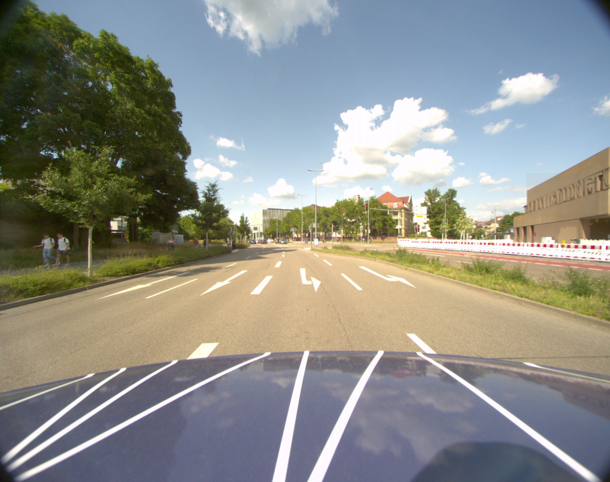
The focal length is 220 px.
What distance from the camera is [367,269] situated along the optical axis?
11.2 meters

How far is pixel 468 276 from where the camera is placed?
8.13 m

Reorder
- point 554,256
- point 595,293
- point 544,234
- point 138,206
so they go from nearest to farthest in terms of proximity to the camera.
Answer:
point 595,293 < point 138,206 < point 554,256 < point 544,234

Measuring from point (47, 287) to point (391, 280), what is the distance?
11219 millimetres

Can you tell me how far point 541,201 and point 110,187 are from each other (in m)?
38.6

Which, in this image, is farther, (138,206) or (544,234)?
(544,234)

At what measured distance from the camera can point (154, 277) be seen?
10457mm

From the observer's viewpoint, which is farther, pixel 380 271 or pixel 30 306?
pixel 380 271

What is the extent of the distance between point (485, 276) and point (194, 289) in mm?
10610

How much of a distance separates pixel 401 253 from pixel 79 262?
20.7 meters

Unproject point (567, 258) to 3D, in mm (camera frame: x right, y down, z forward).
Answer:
(17595, 1151, 14491)

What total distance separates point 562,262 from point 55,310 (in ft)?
79.1

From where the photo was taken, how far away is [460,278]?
26.9ft

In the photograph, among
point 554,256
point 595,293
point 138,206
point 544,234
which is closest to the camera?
point 595,293

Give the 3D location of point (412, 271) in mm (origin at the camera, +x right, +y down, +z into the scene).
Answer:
(4642, 1338, 9448)

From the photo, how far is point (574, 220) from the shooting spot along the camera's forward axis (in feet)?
61.7

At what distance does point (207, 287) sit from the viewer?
8054mm

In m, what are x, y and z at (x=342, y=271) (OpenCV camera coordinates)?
(1.88, 1.49, 10.84)

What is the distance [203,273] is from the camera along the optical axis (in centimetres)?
1158

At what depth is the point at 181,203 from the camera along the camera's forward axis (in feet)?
74.0

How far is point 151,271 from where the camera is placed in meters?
11.4

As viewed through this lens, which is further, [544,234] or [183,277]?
[544,234]

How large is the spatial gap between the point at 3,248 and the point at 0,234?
2.66 m
